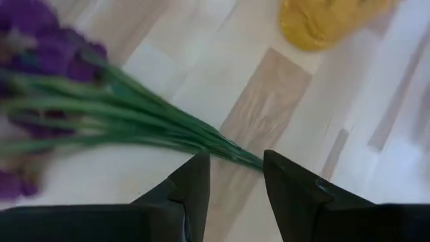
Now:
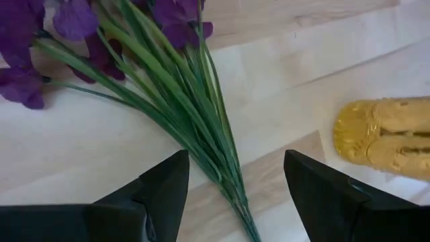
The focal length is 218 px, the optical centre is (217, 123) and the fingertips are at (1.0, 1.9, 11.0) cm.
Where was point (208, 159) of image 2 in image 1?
[186, 142]
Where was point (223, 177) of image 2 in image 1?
[209, 146]
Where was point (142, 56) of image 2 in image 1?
[77, 108]
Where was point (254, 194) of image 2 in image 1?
[252, 140]
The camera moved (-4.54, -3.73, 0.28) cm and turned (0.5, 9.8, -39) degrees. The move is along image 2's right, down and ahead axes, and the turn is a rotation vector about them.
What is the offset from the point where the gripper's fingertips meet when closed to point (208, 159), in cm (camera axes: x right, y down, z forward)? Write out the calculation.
Match in image 1: (186, 142)
Lens distortion: small
With the camera's turn undone = (186, 142) rotated by (-0.5, -9.8, 39) degrees = (143, 107)
Parallax in x = 143 - 208 = -65 px
Pixels from centre = 143 - 217 = -74 px
Depth = (focal length * move right - pixels from centre * move ahead) / parallax = (218 * (-4.54) - (-74) * 0.28) / (-65) = (-989.72 - (-20.72)) / (-65) = -969 / (-65) = 14.9 cm
Right of the camera = (x - centre x) * depth / focal length = (208 - 217) * 14.9 / 218 = -0.6 cm
Down from the camera = (y - centre y) * depth / focal length = (159 - 123) * 14.9 / 218 = 2.5 cm
From the fingertips = (right, down, depth) - fingertips = (-0.6, 2.5, 14.9) - (1.0, 1.9, 11.0) = (-1.6, 0.6, 3.9) cm
Is that point where the fingertips would close? no
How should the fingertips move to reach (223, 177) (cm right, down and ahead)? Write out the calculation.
Match in image 1: (209, 146)
Lens distortion: small
With the camera's turn undone = (209, 146) rotated by (-0.5, -9.8, 39) degrees = (160, 126)
Parallax in x = 160 - 223 = -63 px
Pixels from centre = 160 - 217 = -57 px
Depth = (focal length * move right - pixels from centre * move ahead) / parallax = (218 * (-4.54) - (-57) * 0.28) / (-63) = (-989.72 - (-15.96)) / (-63) = -973.76 / (-63) = 15.5 cm
Right of the camera = (x - centre x) * depth / focal length = (223 - 217) * 15.5 / 218 = 0.4 cm
Down from the camera = (y - centre y) * depth / focal length = (177 - 123) * 15.5 / 218 = 3.8 cm
From the fingertips = (right, down, depth) - fingertips = (0.4, 3.8, 15.5) - (1.0, 1.9, 11.0) = (-0.6, 1.9, 4.5) cm
Is that point where the fingertips would close? no
